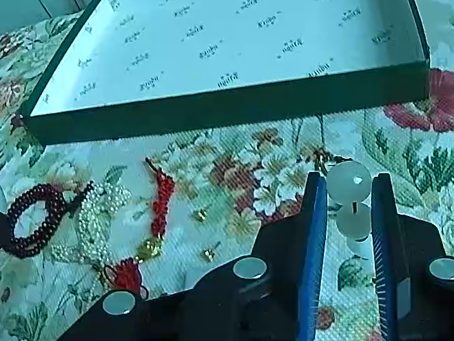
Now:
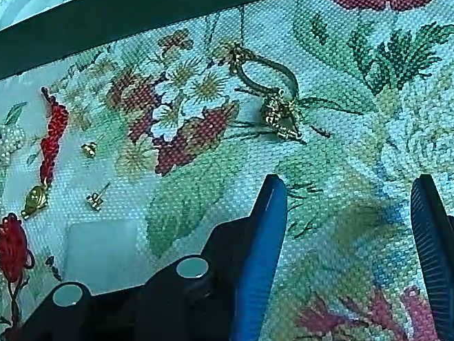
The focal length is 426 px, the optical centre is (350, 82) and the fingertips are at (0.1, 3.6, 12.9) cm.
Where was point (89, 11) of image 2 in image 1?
[195, 105]
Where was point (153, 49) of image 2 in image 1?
[249, 141]
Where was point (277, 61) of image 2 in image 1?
[351, 163]
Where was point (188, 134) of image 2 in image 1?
[284, 211]
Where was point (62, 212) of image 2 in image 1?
[175, 260]
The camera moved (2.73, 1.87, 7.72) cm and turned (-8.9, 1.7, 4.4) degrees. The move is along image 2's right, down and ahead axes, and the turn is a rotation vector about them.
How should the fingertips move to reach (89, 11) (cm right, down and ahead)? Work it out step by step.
Match in image 1: (195, 105)
Lens distortion: too large to triangulate
Depth by eye ≈ 19.5 cm
Right of the camera ≈ -14.0 cm
Down from the camera ≈ -3.8 cm
Offset = (right, down, depth) − fingertips = (-14.0, -3.8, 19.5) − (0.1, 3.6, 12.9) = (-14.1, -7.4, 6.6) cm
Would closing now pinch that exact spot? no
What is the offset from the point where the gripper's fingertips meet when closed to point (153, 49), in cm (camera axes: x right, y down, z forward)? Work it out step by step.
Match in image 1: (249, 141)
Lens distortion: too large to triangulate
Depth by eye ≈ 20.5 cm
Right of the camera ≈ -10.3 cm
Down from the camera ≈ -1.7 cm
Offset = (right, down, depth) − fingertips = (-10.3, -1.7, 20.5) − (0.1, 3.6, 12.9) = (-10.4, -5.3, 7.6) cm
Would closing now pinch that exact spot? no
